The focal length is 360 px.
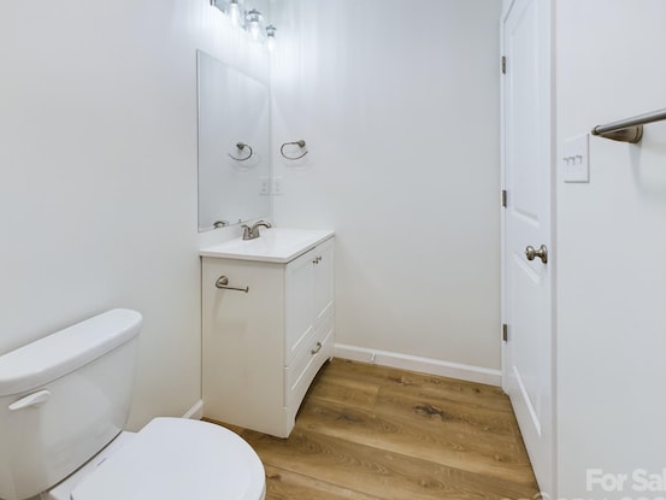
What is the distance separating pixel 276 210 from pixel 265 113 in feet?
2.09

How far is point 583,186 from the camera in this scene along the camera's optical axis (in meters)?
0.97

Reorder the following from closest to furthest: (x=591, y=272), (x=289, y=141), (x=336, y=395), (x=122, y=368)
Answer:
(x=591, y=272) < (x=122, y=368) < (x=336, y=395) < (x=289, y=141)

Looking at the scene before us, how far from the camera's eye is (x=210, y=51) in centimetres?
181

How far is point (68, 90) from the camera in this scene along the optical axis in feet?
3.58

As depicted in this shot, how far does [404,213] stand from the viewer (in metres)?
2.27

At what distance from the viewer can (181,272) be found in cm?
163

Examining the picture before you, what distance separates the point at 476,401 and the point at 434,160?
1401 millimetres

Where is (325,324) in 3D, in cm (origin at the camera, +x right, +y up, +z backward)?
(-5, -47, -228)

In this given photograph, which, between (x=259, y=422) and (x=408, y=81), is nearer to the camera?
(x=259, y=422)

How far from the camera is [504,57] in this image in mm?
1944

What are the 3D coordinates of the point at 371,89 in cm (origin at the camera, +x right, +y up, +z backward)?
(24, 100, -226)

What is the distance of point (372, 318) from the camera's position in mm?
2397

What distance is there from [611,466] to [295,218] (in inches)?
78.0

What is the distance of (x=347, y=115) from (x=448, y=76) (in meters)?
0.63

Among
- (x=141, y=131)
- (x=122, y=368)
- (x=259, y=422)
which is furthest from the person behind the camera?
(x=259, y=422)

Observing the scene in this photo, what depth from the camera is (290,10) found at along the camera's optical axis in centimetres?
237

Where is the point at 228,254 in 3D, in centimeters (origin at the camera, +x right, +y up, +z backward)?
(-50, -2, -170)

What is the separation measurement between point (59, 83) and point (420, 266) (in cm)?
192

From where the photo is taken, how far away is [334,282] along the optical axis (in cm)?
244

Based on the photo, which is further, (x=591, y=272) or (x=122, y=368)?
(x=122, y=368)

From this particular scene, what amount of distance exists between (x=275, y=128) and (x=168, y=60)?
0.99m

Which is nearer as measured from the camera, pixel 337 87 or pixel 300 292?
pixel 300 292
